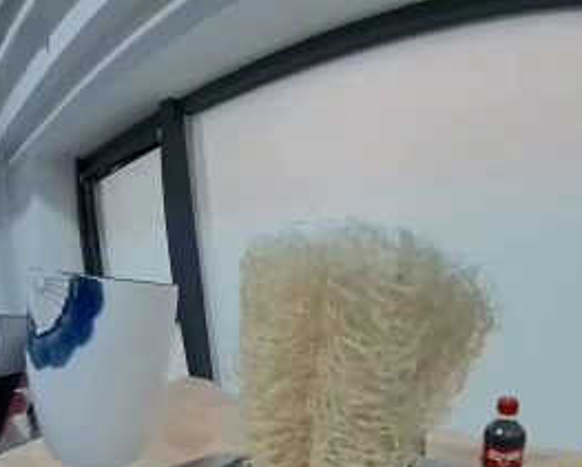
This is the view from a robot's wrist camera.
<question>From where the camera stands, is the point at column 271, row 3 or the point at column 198, row 229 closer?</question>
<answer>point at column 271, row 3</answer>
<question>Can you tell me which is farther away, the point at column 49, row 386 or the point at column 523, row 3?</question>
<answer>point at column 523, row 3</answer>
<question>Which of the point at column 173, row 414 and the point at column 47, row 60 is at the greater distance from the camera?</question>
<answer>point at column 47, row 60</answer>
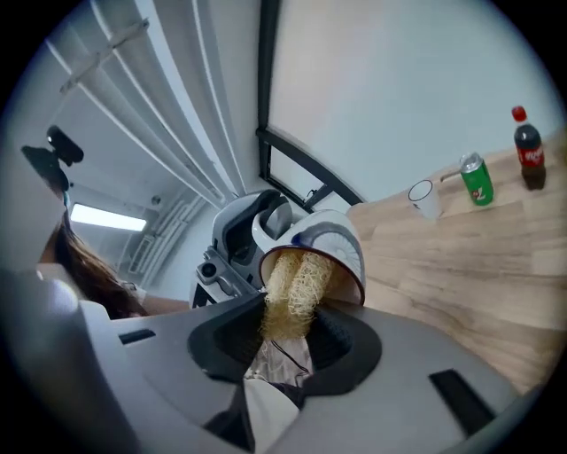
<question>From where the camera stands, is the point at column 205, row 207 or the straw-coloured loofah scrubber at column 292, row 288 closer?</question>
<answer>straw-coloured loofah scrubber at column 292, row 288</answer>
<question>Can you tell me which is farther away, the point at column 279, row 327 or the point at column 164, row 201?</question>
<answer>point at column 164, row 201</answer>
<question>Which of the point at column 345, row 115 and the point at column 194, row 236 is at the greater distance from the camera?</question>
<answer>point at column 194, row 236</answer>
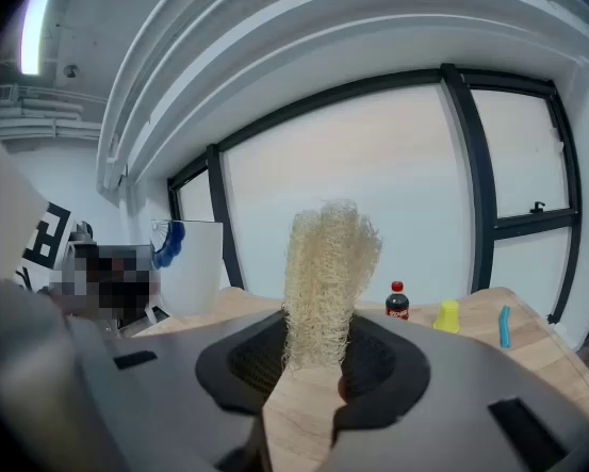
<question>From where the camera stands, is the loofah at column 326, row 273 or the point at column 313, row 164 closer?</question>
<answer>loofah at column 326, row 273</answer>
<question>Can you tell me which is farther away, the point at column 441, row 272 or the point at column 263, row 206?</question>
<answer>point at column 263, row 206</answer>
<question>Which of the point at column 437, row 308 and the point at column 255, row 100 is at the greater distance from the camera?</question>
<answer>point at column 255, row 100</answer>
